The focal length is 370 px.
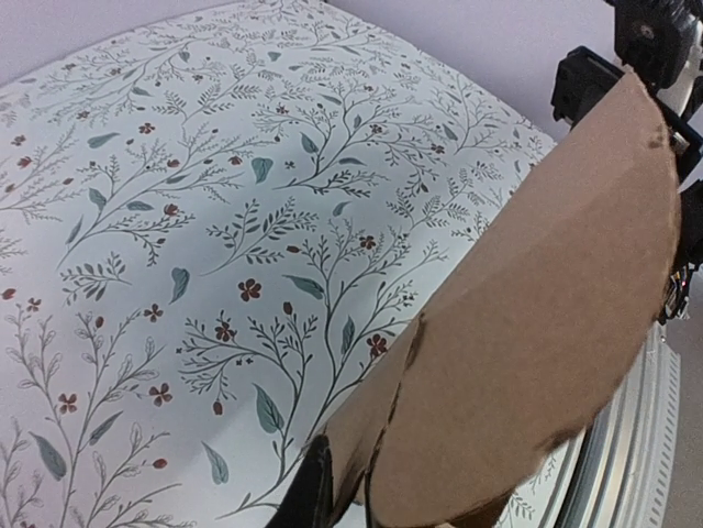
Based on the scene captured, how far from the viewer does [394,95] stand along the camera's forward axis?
1.510 ft

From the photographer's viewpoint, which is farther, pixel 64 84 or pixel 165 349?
pixel 64 84

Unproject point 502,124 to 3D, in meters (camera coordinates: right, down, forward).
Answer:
(0.235, -0.203, 0.513)

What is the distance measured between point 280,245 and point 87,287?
148 mm

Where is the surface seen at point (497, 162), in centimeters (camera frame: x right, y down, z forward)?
(18.9, -12.2, 44.1)

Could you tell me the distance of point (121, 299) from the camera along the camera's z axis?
22.0 centimetres

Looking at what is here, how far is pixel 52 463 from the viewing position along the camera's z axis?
14.9 cm

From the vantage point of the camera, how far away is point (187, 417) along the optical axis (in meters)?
0.194

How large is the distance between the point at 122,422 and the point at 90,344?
5.5 cm

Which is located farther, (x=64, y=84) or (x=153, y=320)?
(x=64, y=84)

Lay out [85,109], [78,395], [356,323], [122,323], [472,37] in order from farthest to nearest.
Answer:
1. [472,37]
2. [85,109]
3. [356,323]
4. [122,323]
5. [78,395]

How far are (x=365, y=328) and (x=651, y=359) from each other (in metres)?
0.358

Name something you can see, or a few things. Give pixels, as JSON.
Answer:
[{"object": "ear", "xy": [527, 330]}]

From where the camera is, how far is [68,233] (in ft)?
0.758

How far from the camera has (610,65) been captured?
16.2cm

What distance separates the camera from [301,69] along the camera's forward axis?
43.6cm

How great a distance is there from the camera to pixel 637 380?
1.005ft

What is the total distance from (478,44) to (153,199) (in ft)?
2.006
